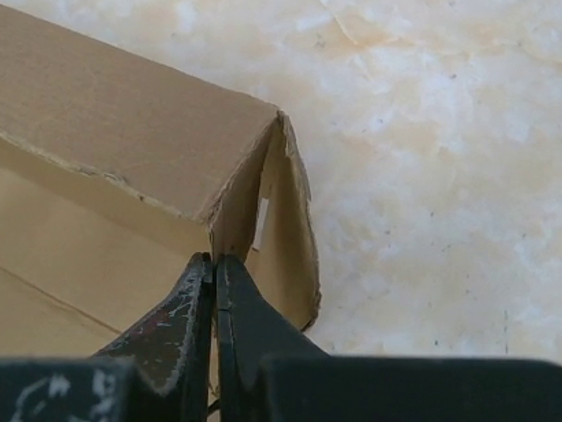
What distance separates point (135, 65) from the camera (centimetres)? approximately 16.4cm
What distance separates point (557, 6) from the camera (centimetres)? approximately 35.7cm
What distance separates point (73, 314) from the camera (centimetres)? approximately 32.7cm
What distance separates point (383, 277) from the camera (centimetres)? approximately 32.8cm
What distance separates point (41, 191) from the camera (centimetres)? approximately 34.4cm
